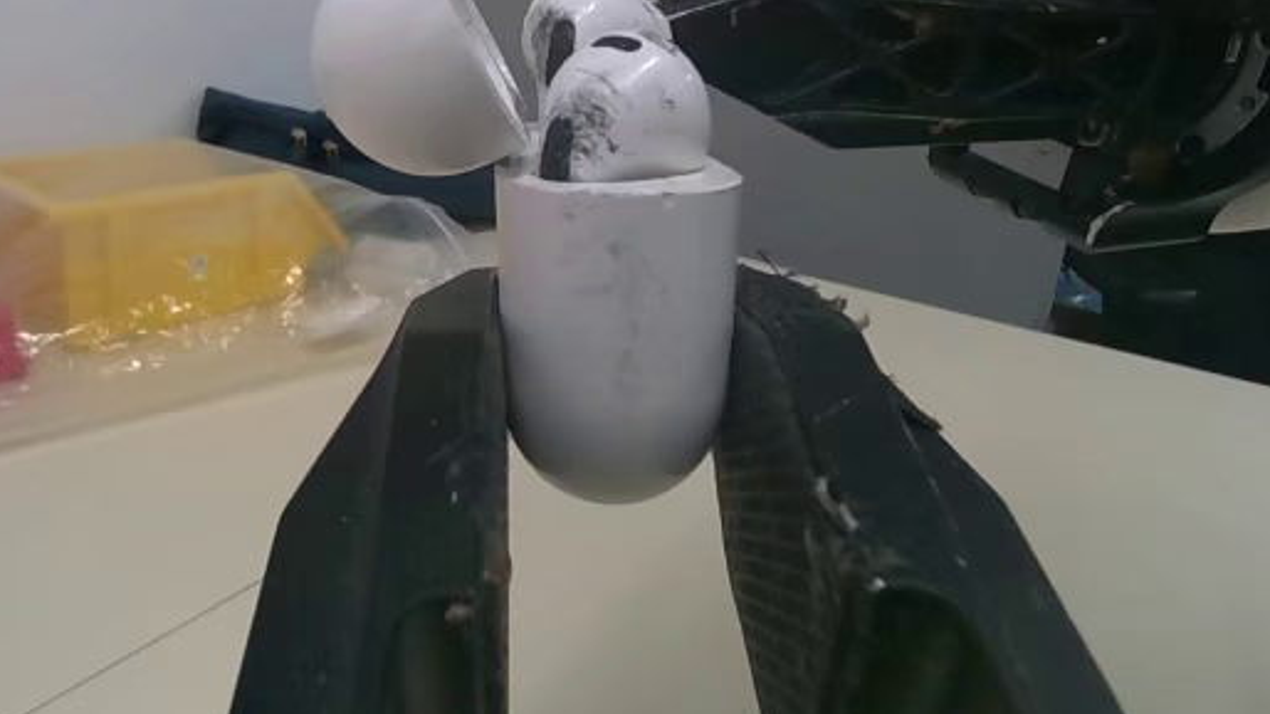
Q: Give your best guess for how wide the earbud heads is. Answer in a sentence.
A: Measured across, the earbud heads comes to 14 mm.
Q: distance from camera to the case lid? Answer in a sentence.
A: The case lid appears at a camera distance of 83 mm.
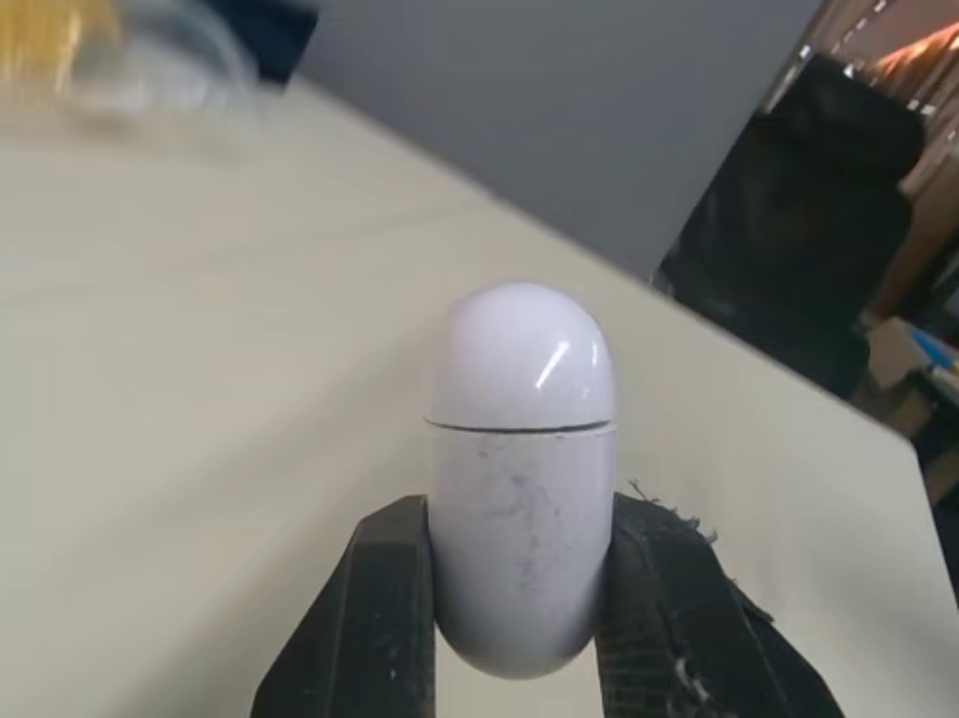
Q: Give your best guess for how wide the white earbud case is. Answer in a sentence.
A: Measured across, the white earbud case comes to 19 mm.
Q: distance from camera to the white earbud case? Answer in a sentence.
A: The white earbud case appears at a camera distance of 75 mm.
